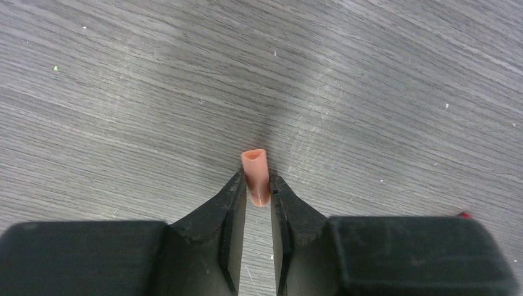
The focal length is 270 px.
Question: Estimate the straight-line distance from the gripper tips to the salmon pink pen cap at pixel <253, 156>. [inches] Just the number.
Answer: 0.6

